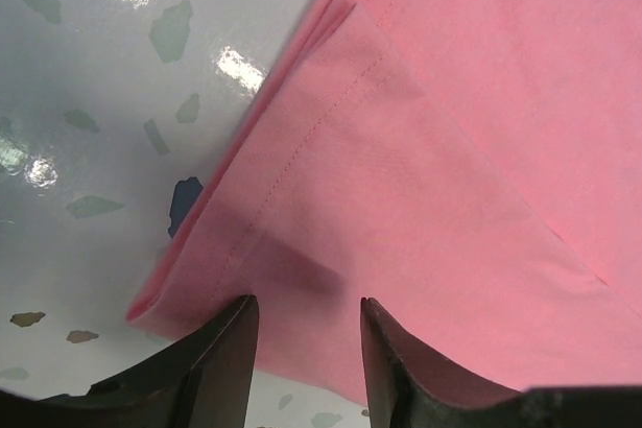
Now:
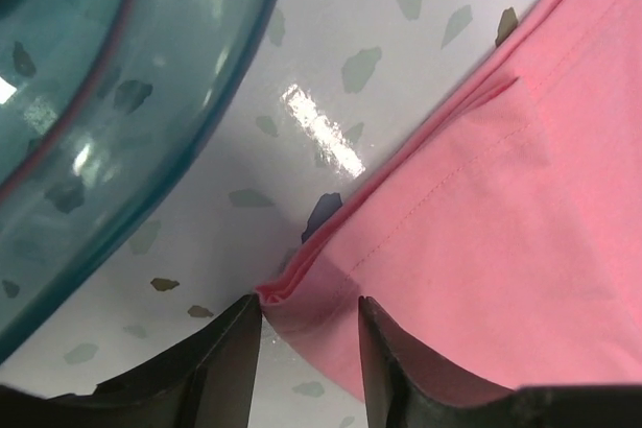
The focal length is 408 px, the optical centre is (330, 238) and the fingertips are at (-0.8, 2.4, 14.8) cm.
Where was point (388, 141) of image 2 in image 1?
[234, 107]
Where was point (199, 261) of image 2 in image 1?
[59, 285]
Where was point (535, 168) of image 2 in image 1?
[408, 101]
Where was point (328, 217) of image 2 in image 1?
[191, 205]
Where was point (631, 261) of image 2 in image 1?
[539, 175]
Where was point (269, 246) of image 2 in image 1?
[135, 251]
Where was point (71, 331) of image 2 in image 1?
out of view
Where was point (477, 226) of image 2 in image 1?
[361, 176]
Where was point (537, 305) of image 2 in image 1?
[451, 241]
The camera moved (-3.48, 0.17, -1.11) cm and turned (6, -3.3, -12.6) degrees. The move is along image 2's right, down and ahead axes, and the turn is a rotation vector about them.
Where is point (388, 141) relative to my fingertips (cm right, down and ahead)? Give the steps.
Match in image 1: (234, 107)
Lens distortion: small
Corrected for the turn = (234, 107) rotated by (-6, 3.3, 12.6) degrees = (286, 139)
Parallax in x = 286 - 388 = -102 px
Pixels from centre = 286 - 330 = -44 px
Depth = (focal length * move right - pixels from centre * move ahead) / parallax = (408 * (-3.48) - (-44) * (-1.11)) / (-102) = (-1419.84 - 48.84) / (-102) = -1468.68 / (-102) = 14.4 cm
Right of the camera = (x - centre x) * depth / focal length = (388 - 330) * 14.4 / 408 = 2.0 cm
Down from the camera = (y - centre y) * depth / focal length = (141 - 238) * 14.4 / 408 = -3.4 cm
Offset = (right, down, depth) - fingertips = (2.0, -3.4, 14.4) - (-0.8, 2.4, 14.8) = (2.8, -5.8, -0.4) cm
Between the fingers? no
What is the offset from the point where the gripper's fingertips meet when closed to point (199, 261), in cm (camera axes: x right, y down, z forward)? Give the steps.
Match in image 1: (59, 285)
Lens distortion: small
Corrected for the turn = (59, 285) rotated by (-6, 3.3, 12.6) degrees = (81, 269)
Parallax in x = 81 - 199 = -118 px
Pixels from centre = 81 - 330 = -249 px
Depth = (focal length * move right - pixels from centre * move ahead) / parallax = (408 * (-3.48) - (-249) * (-1.11)) / (-118) = (-1419.84 - 276.39) / (-118) = -1696.23 / (-118) = 14.4 cm
Right of the camera = (x - centre x) * depth / focal length = (199 - 330) * 14.4 / 408 = -4.6 cm
Down from the camera = (y - centre y) * depth / focal length = (261 - 238) * 14.4 / 408 = 0.8 cm
Offset = (right, down, depth) - fingertips = (-4.6, 0.8, 14.4) - (-0.8, 2.4, 14.8) = (-3.8, -1.6, -0.4) cm
Between the fingers? maybe
